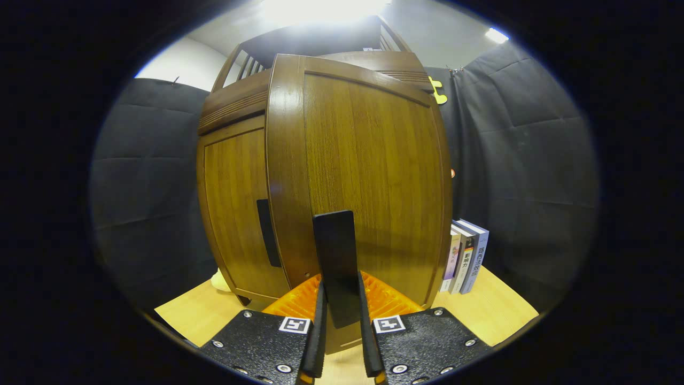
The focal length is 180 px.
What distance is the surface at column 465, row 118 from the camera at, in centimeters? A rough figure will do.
I'd say 57 centimeters.
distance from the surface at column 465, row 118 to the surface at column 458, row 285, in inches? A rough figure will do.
My estimate is 31 inches.
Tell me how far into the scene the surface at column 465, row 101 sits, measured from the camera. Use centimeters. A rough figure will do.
The camera is 56 centimeters from the surface at column 465, row 101.
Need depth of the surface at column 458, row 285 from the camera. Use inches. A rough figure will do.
I'd say 12 inches.
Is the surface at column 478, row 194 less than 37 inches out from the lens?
Yes.
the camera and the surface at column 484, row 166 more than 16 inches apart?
Yes.
